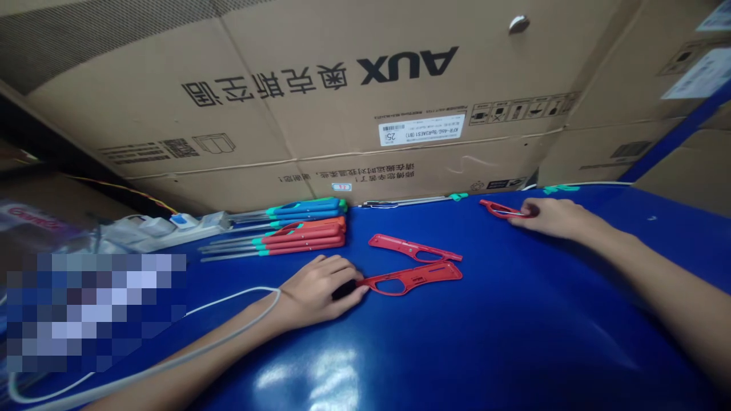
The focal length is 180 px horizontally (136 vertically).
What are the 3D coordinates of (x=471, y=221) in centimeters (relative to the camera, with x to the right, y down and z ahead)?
(19.9, 4.2, 36.6)

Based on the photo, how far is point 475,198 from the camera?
436 millimetres

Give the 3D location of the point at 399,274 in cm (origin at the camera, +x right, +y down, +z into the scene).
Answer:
(4.1, 13.8, 27.4)

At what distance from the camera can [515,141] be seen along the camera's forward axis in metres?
0.345

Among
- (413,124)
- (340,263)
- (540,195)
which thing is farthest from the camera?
(540,195)

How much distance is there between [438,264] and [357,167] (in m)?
0.275

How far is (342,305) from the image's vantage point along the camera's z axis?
22.5 cm

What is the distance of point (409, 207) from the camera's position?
17.10 inches

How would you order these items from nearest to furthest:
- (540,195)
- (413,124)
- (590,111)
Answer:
(413,124), (540,195), (590,111)

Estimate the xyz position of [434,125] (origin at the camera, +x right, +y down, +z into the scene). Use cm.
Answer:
(10.7, -18.1, 31.4)

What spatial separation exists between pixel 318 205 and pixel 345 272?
0.618 feet

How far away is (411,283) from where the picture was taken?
0.855ft

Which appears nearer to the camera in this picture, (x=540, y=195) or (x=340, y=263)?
(x=340, y=263)

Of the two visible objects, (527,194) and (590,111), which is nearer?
(527,194)

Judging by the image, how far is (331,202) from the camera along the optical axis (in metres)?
0.365

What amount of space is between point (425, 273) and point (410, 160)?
0.892 ft

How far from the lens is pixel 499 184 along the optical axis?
1.430 ft

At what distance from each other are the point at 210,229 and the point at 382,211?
386 millimetres

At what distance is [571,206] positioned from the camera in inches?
10.61

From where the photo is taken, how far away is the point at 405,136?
1.067ft

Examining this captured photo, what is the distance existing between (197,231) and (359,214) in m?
0.355

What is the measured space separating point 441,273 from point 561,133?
422 millimetres

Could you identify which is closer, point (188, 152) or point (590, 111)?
point (188, 152)
